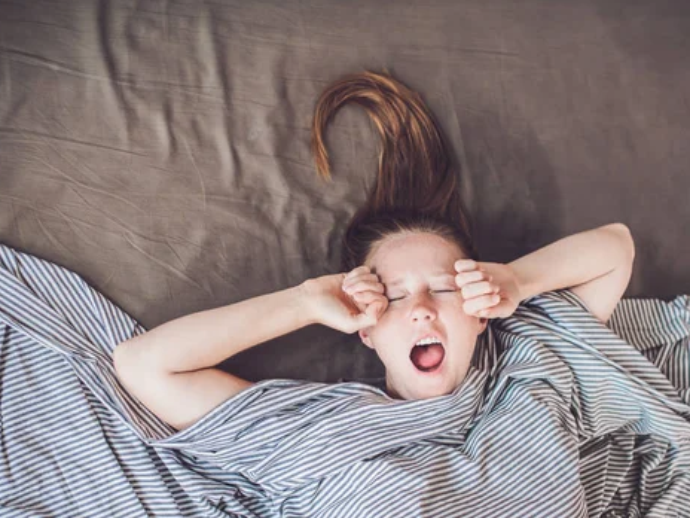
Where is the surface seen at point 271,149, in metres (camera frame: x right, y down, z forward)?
(-0.13, -0.19, 1.31)

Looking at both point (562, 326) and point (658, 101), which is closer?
point (562, 326)

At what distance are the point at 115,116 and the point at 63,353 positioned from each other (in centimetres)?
40

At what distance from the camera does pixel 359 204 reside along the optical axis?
133 cm

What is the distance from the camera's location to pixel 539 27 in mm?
1469

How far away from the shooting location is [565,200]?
4.56 ft

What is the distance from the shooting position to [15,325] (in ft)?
3.76

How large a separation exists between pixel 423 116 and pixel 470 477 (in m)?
0.63

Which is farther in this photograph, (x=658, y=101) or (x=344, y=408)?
(x=658, y=101)

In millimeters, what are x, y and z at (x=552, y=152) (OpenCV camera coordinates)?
(380, -195, 1409)

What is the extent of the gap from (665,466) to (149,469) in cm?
83

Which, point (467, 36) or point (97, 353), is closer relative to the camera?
point (97, 353)

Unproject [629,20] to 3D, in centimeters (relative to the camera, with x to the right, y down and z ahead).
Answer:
(56, -47, 151)

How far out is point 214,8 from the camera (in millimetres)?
1363

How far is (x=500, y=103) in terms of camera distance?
142cm

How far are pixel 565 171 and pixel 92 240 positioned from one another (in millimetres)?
835

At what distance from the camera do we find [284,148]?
1.32 meters

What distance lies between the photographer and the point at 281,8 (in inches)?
54.4

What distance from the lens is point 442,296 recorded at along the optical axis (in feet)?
3.62

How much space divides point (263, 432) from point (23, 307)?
0.41 metres

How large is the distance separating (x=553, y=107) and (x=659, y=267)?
350 mm
